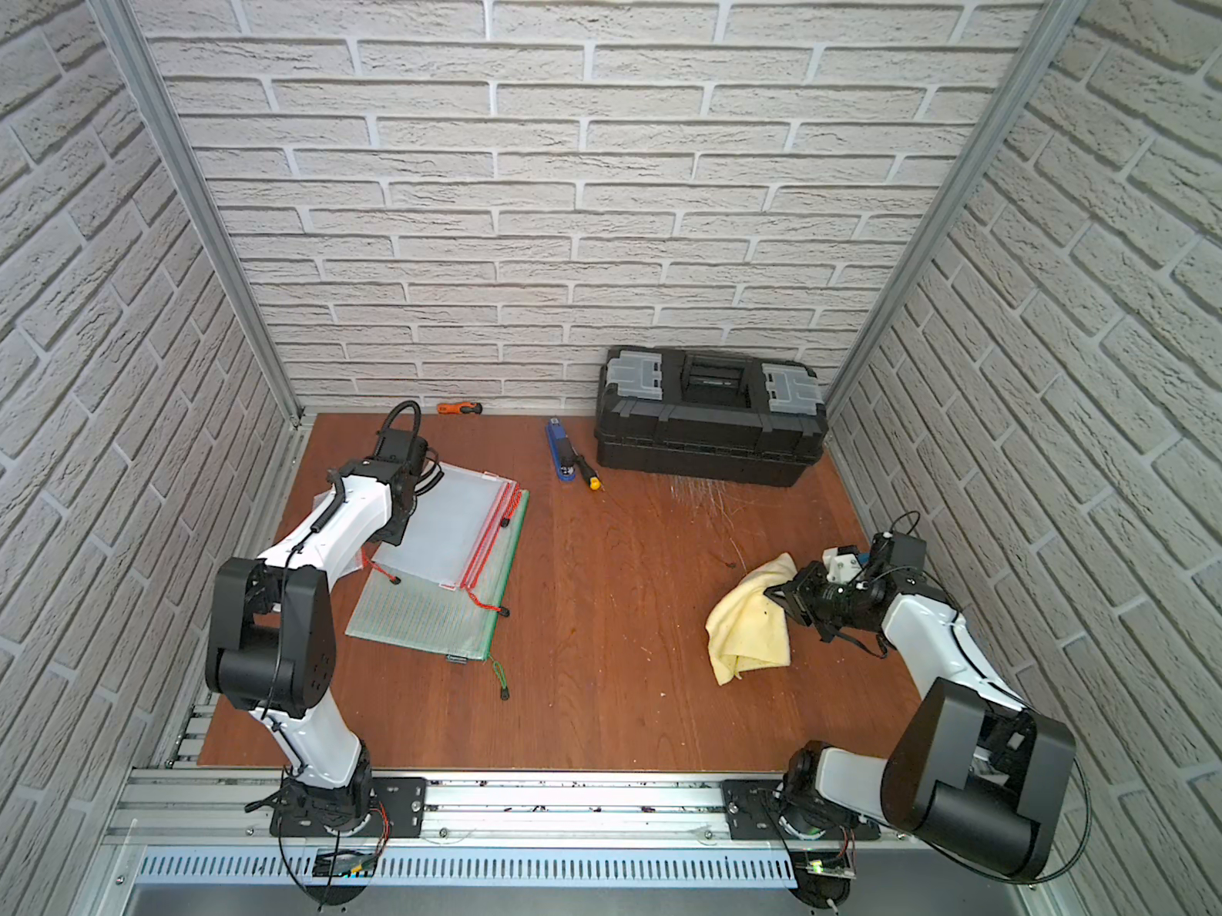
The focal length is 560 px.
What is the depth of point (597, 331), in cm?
111.6
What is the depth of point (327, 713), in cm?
58.5
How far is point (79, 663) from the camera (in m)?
0.683
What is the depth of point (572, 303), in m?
1.068
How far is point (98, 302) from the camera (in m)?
0.699
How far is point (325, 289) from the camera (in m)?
1.037
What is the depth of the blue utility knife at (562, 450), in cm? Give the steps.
True size ≈ 14.4 cm
Endpoints: (553, 417), (572, 483)
Apparent size = √((572 − 553)² + (483 − 417)²) = 69 px
Distance = focal length × true size / apparent size = 560 × 14.4 / 69 = 116.9 cm
